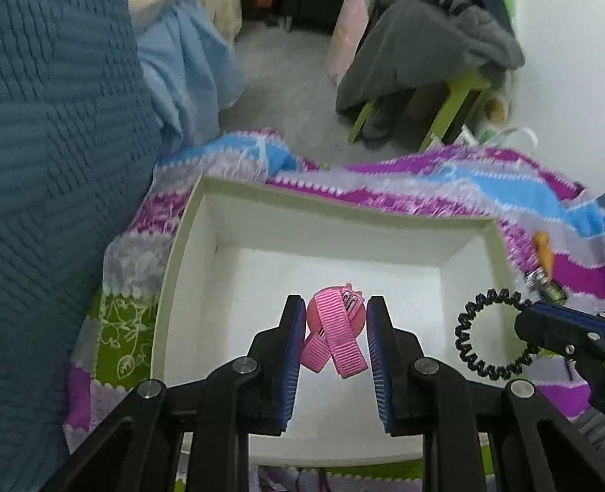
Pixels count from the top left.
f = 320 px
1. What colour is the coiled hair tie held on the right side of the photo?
The coiled hair tie is black.
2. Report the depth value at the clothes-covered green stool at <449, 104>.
668 millimeters
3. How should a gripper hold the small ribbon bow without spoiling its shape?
It should squeeze the bow gently from both sides, with just enough force to keep it from slipping, so the ribbon loops aren't crushed.
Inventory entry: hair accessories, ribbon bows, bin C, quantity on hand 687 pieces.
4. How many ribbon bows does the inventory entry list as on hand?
The inventory entry lists 687 pieces on hand.
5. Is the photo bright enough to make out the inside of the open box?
Yes, the light is good enough to see the inside of the box clearly.
